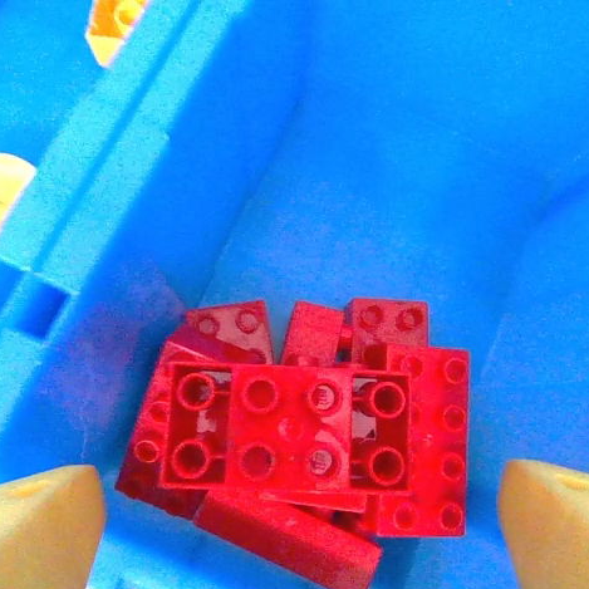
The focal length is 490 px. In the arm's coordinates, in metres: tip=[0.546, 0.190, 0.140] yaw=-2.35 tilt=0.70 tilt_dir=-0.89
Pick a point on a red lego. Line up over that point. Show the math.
Red lego: at (293, 539)
Spot straight below the gripper: (291, 475)
Offset right in the image ≈ 0.004 m
Offset up in the image ≈ -0.025 m
Image right, in the arm's axes = (cos(yaw), sin(yaw)) = (cos(-2.35), sin(-2.35)) = (-0.703, -0.711)
Image up, in the arm's axes = (-sin(yaw), cos(yaw)) = (0.711, -0.703)
Move = offset right · image right + offset up · image up = 0.004 · (-0.703, -0.711) + (-0.025) · (0.711, -0.703) = (-0.021, 0.015) m
New position = tip + move = (0.546, 0.190) + (-0.021, 0.015) = (0.525, 0.205) m
Distance to move = √((-0.021)² + 0.015²) = 0.026 m
Lined up before the move (within 0.02 m)? 0.026 ≥ 0.02, so no
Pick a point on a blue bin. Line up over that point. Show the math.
Blue bin: at (484, 160)
Spot straight below the gripper: (291, 475)
Offset right in the image ≈ 0.101 m
Offset up in the image ≈ 0.136 m
Image right, in the arm's axes = (cos(yaw), sin(yaw)) = (cos(-2.35), sin(-2.35)) = (-0.703, -0.711)
Image up, in the arm's axes = (-sin(yaw), cos(yaw)) = (0.711, -0.703)
Move = offset right · image right + offset up · image up = 0.101 · (-0.703, -0.711) + 0.136 · (0.711, -0.703) = (0.026, -0.167) m
New position = tip + move = (0.546, 0.190) + (0.026, -0.167) = (0.572, 0.023) m
Distance to move = √(0.026² + (-0.167)²) = 0.169 m
Lined up before the move (within 0.02 m)? 0.169 ≥ 0.02, so no
